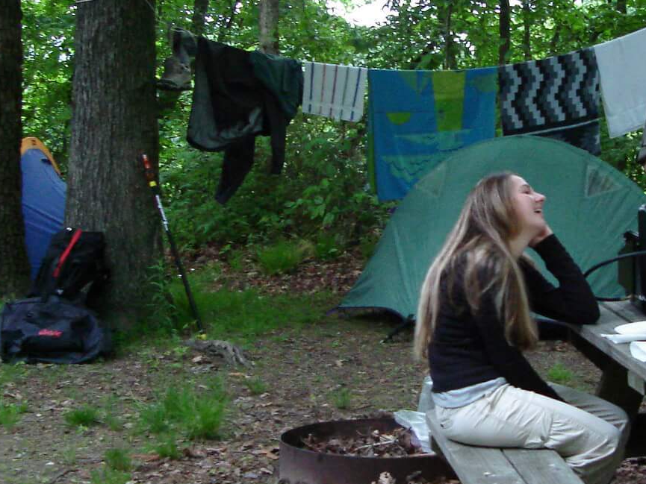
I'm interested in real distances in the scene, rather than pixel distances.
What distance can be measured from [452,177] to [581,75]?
1.13 metres

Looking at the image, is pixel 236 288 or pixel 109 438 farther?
pixel 236 288

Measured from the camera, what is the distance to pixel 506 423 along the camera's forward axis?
11.5ft

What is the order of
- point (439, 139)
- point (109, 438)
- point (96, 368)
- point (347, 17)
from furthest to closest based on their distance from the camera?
point (347, 17), point (439, 139), point (96, 368), point (109, 438)

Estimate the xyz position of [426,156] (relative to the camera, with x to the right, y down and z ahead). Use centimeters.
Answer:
(71, -58, 815)

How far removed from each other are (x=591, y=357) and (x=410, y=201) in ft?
12.2

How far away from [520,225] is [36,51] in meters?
11.2

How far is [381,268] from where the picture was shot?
26.2 feet

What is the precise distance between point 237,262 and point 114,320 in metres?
3.49

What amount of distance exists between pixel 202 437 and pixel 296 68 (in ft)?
10.6

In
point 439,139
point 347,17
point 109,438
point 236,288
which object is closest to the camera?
point 109,438

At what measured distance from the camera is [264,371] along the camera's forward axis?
264 inches

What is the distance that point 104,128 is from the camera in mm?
7289

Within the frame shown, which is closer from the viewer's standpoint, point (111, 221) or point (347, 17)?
point (111, 221)

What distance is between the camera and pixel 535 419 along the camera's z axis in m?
3.50

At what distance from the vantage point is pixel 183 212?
11.7m

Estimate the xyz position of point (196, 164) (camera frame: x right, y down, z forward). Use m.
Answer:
(-1.25, -0.77, 12.10)

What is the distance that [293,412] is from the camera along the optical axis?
19.4 feet

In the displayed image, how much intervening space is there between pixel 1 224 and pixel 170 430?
9.48 ft

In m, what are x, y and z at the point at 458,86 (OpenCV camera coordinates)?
(0.92, -1.06, 8.08)

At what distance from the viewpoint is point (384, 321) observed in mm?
8034

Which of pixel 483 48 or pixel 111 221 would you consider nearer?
pixel 111 221

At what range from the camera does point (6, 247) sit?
796 cm
